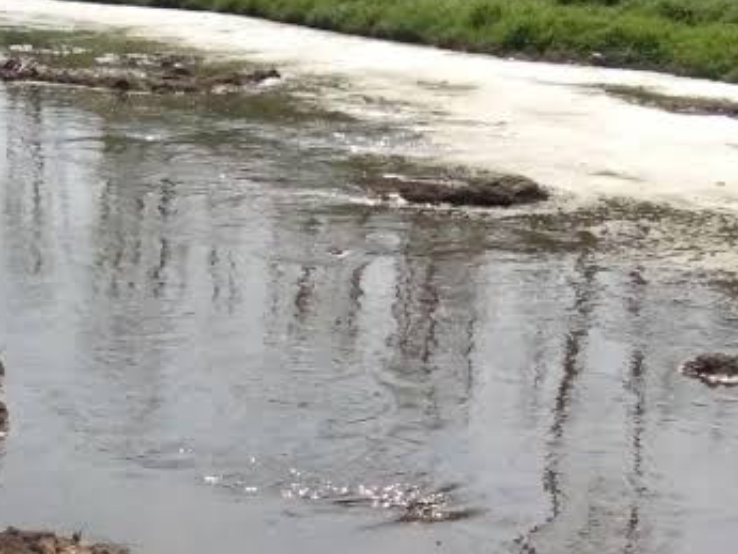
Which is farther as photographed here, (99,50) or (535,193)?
(99,50)

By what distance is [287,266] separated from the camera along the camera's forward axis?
1291 centimetres

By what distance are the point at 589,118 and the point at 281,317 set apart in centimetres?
1005

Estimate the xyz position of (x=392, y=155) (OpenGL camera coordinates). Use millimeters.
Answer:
(265, 1393, -17851)

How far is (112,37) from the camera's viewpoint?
29.2 metres

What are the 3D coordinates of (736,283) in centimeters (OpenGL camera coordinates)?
(298, -6, -1283)

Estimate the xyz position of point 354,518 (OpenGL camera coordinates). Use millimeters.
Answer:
(-78, -1270, -8140)

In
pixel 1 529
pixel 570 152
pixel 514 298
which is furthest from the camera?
pixel 570 152

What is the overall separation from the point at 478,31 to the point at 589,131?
9209 millimetres

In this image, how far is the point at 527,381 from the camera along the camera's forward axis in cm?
1037

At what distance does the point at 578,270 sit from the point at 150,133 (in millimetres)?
7565

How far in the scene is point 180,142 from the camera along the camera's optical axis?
18.4 m

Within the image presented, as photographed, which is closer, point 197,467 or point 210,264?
point 197,467

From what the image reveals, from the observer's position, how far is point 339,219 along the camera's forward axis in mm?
14611

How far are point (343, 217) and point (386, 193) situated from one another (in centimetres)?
104

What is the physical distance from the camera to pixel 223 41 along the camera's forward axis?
28.9 meters

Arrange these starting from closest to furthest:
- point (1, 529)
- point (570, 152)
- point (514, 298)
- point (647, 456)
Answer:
point (1, 529)
point (647, 456)
point (514, 298)
point (570, 152)

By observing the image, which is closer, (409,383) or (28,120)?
(409,383)

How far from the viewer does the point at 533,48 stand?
1081 inches

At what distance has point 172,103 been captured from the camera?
70.1 ft

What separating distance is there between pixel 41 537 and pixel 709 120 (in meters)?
14.7

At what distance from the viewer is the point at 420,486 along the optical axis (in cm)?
856

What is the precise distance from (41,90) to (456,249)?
10.6m
